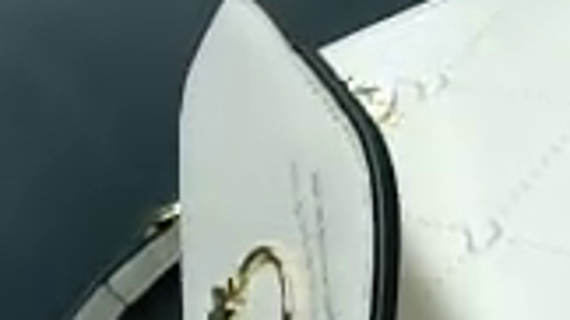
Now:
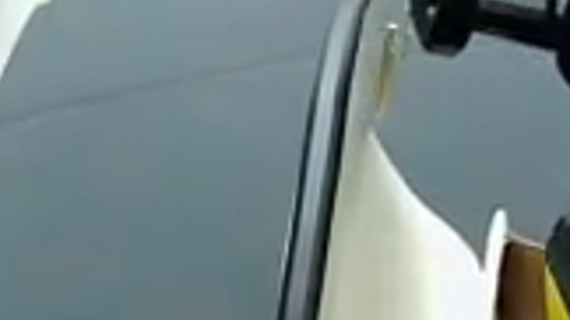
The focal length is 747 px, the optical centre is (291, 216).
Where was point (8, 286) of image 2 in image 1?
out of view
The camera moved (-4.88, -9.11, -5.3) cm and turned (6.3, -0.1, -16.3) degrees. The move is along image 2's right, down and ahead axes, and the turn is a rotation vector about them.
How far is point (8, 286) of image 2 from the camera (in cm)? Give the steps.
Same point in image 1: out of view, so can't triangulate
Depth ≈ 44.0 cm
